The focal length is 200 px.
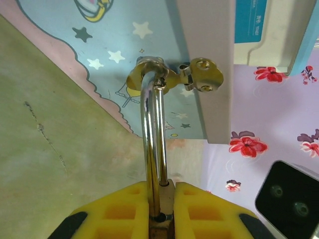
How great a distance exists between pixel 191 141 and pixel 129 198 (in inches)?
14.32

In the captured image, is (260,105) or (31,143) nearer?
(31,143)

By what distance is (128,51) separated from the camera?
0.240 feet

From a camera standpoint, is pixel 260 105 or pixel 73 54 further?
pixel 260 105

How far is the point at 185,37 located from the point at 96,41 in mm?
33

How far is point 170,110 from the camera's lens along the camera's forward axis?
115 millimetres

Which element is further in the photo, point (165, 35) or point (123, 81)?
point (123, 81)

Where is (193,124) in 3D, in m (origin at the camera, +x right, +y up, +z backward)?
(0.022, -0.003, -0.124)

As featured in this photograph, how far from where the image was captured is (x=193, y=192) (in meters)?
0.078

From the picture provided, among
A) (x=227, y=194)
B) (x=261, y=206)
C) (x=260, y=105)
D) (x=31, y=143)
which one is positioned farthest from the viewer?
(x=260, y=105)

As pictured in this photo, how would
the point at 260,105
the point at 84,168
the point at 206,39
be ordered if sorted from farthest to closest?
the point at 260,105 → the point at 84,168 → the point at 206,39

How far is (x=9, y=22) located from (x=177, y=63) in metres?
0.065

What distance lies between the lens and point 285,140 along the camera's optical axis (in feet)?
2.015

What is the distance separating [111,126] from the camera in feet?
0.455

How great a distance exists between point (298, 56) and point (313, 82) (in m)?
0.470

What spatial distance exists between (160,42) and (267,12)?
0.861ft

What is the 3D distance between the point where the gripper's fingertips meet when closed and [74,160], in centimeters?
5.0

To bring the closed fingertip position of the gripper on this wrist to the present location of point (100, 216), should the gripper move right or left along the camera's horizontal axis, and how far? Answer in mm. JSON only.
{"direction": "left", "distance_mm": 20}

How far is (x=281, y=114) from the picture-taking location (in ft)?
2.101

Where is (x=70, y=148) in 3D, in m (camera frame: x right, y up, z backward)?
(-0.047, -0.016, -0.104)

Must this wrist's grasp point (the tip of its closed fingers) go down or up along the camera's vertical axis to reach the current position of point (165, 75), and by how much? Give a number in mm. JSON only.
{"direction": "up", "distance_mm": 47}

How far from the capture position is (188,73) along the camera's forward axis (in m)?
0.074

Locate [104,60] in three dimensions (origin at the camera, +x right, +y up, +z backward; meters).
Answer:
(-0.023, 0.024, -0.081)

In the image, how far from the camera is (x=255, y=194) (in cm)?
59.4

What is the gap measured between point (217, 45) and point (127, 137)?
4.55 inches

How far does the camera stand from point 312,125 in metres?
0.603

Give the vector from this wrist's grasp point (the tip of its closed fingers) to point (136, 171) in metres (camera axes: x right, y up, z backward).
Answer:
(-0.022, -0.018, -0.085)
